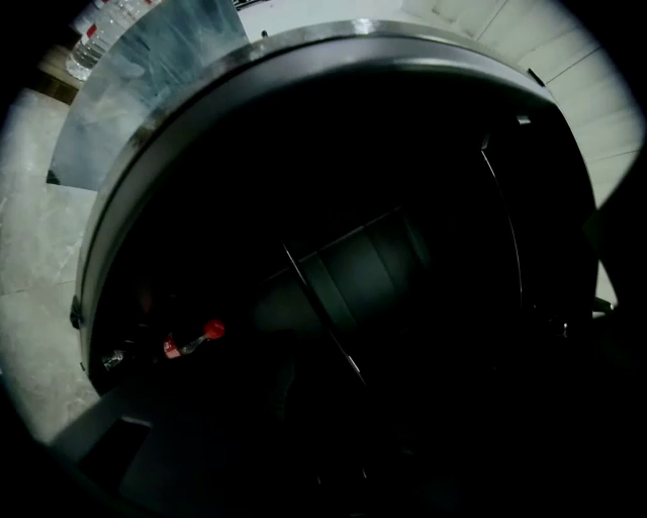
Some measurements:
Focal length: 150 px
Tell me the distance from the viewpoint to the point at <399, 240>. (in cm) The point at <399, 240> sits about 32.5 cm away.
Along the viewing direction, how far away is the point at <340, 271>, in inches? Roughly 13.2 in from the viewpoint.
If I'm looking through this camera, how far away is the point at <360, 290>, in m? Looks like 0.337 m.
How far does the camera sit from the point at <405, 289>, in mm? It's about 334 mm away.
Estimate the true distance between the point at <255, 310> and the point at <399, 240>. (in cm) I'd say 37.3 cm.
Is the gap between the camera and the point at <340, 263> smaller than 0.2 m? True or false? False.
